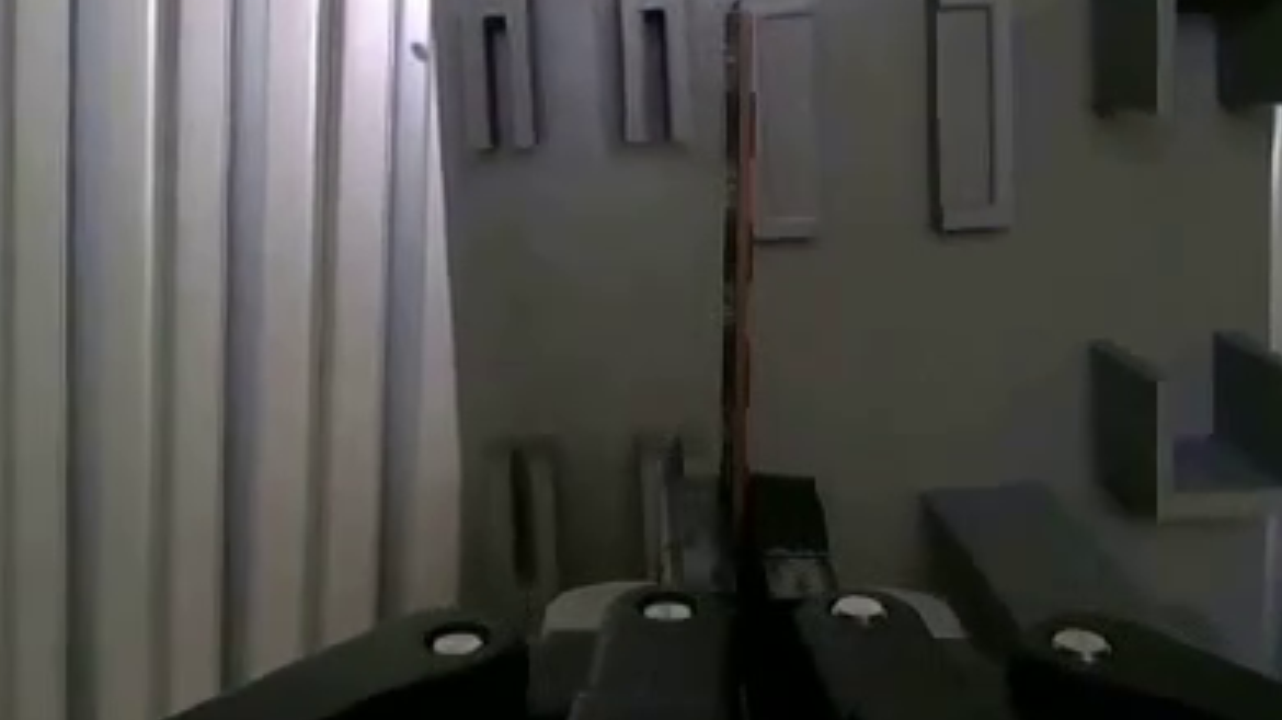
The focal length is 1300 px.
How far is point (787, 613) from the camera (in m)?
0.121
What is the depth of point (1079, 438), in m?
0.329
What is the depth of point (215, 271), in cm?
32.3
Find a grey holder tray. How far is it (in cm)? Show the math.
Pixel: (1014, 113)
Opposite edges: (451, 284), (1267, 284)
Size in the image = 1267 - 451 = 816 px
Real size: about 20.6 cm
Distance from the camera = focal length * real size / size in the image = 1300 * 20.6 / 816 = 32.8 cm
